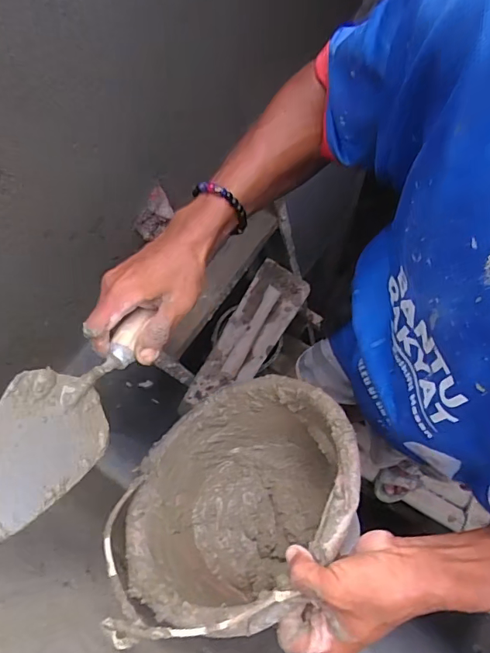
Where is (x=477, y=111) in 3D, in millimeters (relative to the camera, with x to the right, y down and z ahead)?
(120, -111, 238)

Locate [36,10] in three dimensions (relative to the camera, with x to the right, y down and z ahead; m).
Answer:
(-0.197, -0.299, 0.444)

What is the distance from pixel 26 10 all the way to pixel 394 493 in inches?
54.45

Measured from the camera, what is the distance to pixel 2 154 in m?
0.497

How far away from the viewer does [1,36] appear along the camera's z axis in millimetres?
427

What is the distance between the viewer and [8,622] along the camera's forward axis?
12.32 inches

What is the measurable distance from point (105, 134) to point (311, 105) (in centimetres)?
31.1

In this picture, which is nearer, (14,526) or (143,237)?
(14,526)

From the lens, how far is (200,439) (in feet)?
1.821

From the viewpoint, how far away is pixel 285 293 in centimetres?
123.6

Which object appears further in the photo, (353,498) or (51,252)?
(51,252)

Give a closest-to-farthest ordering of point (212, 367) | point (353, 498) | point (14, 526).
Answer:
point (14, 526) < point (353, 498) < point (212, 367)

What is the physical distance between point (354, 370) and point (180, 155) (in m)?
0.458

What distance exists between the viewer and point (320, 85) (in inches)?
16.82

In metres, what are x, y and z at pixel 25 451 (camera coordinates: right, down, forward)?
(-0.163, 0.093, 0.342)

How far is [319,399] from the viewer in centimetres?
47.3

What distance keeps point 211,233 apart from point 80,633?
33.9cm

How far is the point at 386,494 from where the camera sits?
1.370 metres

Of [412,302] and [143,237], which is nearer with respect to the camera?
[412,302]

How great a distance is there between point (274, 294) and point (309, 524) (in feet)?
2.572

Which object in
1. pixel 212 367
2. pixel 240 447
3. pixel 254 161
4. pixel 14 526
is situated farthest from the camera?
pixel 212 367

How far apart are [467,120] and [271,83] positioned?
1031 millimetres

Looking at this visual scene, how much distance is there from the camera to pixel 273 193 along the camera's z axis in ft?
1.497
